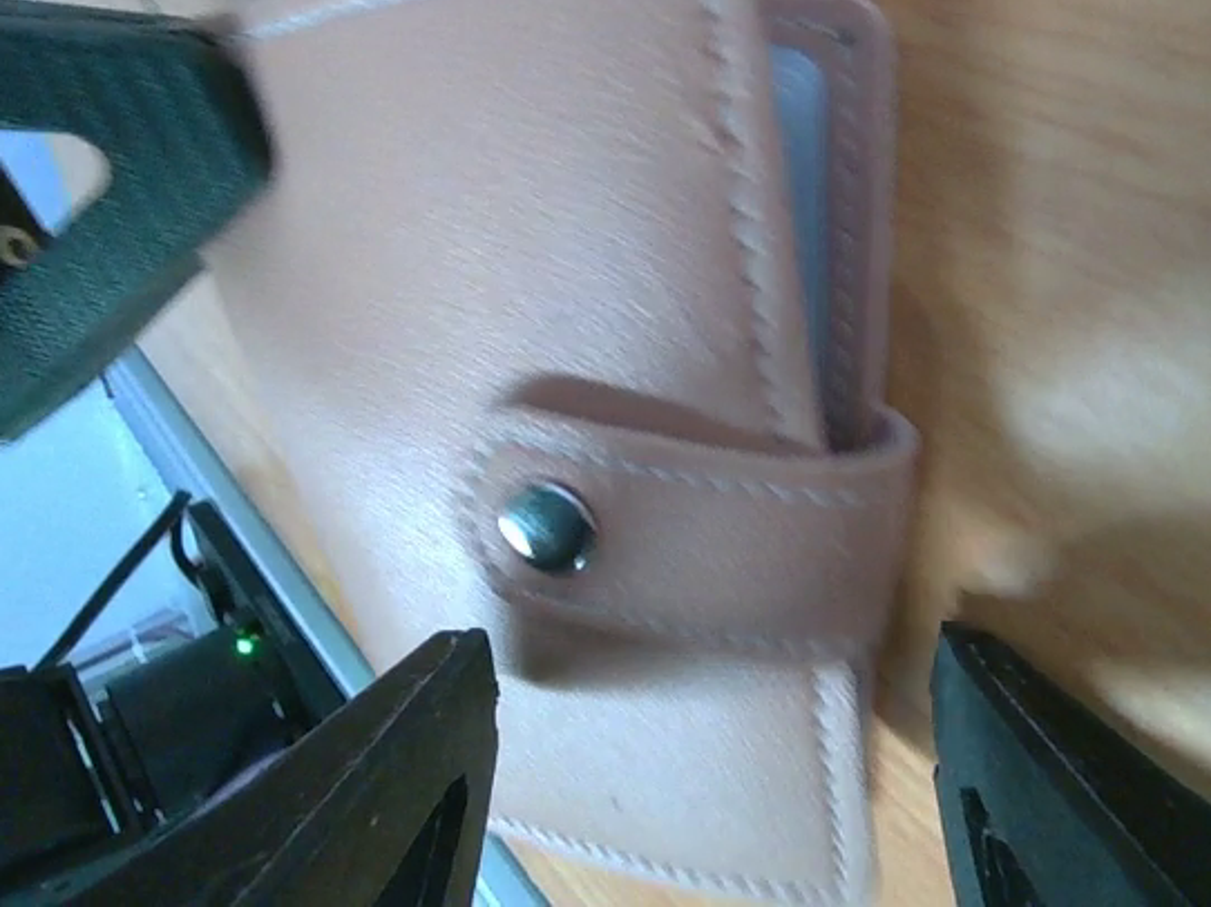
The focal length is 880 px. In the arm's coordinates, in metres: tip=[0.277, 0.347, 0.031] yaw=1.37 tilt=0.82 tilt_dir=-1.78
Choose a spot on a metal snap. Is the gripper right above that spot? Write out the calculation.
Metal snap: at (548, 523)
Going straight down, the gripper lands at: (714, 675)
Error right in the image ≈ -0.012 m
Error up in the image ≈ 0.019 m
Image right, in the arm's axes = (cos(yaw), sin(yaw)) = (cos(1.37), sin(1.37)) = (0.199, 0.980)
Image up, in the arm's axes = (-sin(yaw), cos(yaw)) = (-0.980, 0.199)
Move = error right × image right + error up × image up = -0.012 × (0.199, 0.980) + 0.019 × (-0.980, 0.199) = (-0.021, -0.008) m
New position = tip + move = (0.277, 0.347) + (-0.021, -0.008) = (0.256, 0.339) m
Length of the move = √((-0.021)² + (-0.008)²) = 0.022 m
Lined up (within 0.02 m)? 0.022 ≥ 0.02, so no
